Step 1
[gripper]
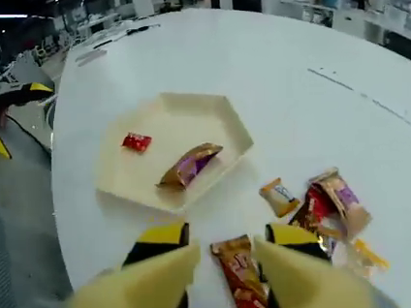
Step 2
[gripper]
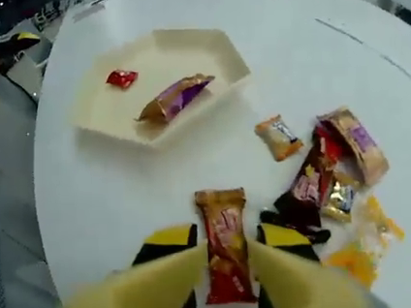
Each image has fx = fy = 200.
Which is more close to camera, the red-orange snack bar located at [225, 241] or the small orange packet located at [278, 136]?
The red-orange snack bar
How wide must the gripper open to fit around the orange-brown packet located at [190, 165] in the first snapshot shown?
Approximately 2.6 cm
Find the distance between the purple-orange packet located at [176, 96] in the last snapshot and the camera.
Approximately 18.6 cm
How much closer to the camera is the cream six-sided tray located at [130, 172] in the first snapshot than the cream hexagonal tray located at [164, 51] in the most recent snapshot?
3.7 cm
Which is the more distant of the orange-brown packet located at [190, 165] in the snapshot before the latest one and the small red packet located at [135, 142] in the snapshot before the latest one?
The small red packet
